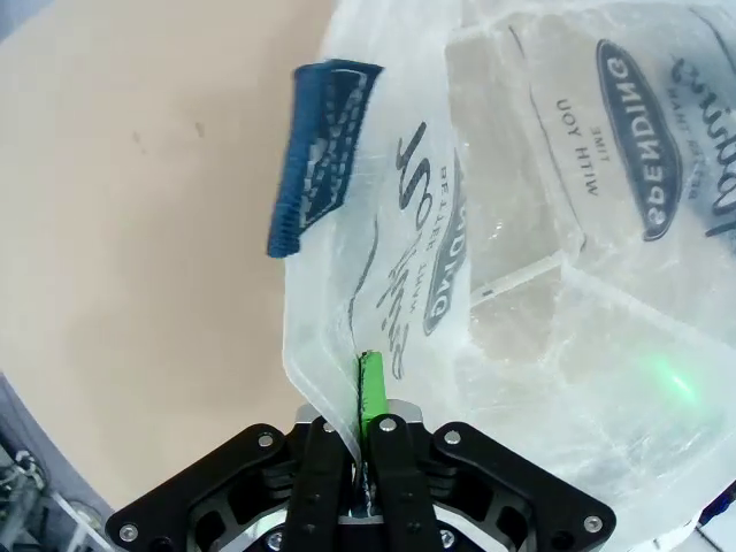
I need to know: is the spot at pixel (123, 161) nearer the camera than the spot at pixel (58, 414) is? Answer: Yes
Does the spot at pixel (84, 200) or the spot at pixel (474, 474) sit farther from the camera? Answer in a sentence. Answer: The spot at pixel (84, 200) is further.
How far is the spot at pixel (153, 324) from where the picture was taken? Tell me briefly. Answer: Maybe 34.5 cm.
